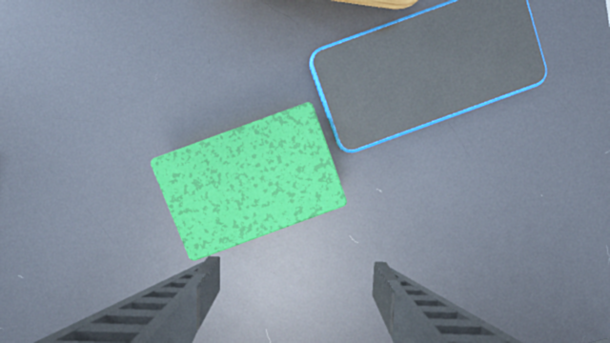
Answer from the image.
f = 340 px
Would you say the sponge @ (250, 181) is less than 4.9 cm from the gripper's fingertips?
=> no
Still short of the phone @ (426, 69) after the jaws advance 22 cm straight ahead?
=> no
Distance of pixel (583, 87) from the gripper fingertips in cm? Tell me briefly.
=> Pixel (583, 87) is 26.4 cm away.
